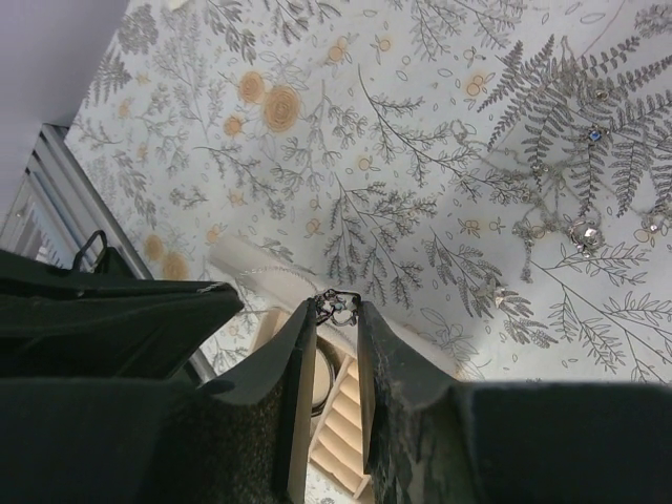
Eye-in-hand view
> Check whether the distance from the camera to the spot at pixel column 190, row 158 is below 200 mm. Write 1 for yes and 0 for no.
0
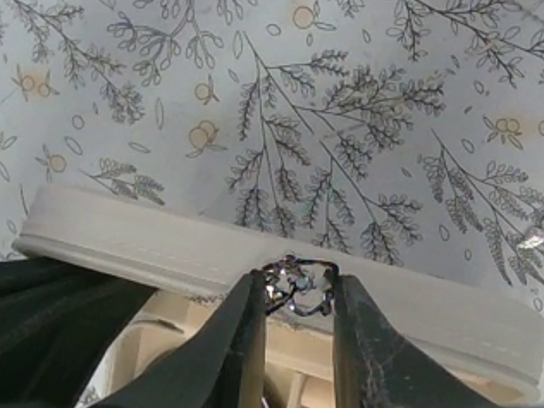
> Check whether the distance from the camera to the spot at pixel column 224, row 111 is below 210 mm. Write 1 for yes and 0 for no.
0
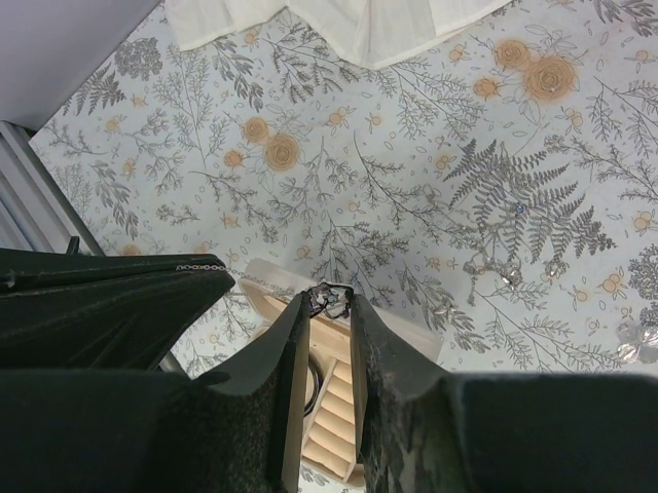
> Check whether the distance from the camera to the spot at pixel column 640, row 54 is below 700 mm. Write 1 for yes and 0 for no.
1
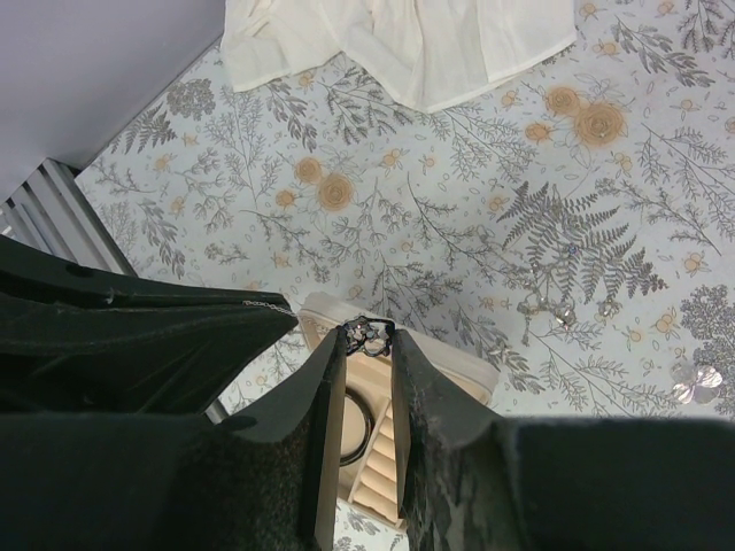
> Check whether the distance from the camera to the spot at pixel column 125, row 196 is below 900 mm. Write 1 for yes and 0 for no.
1
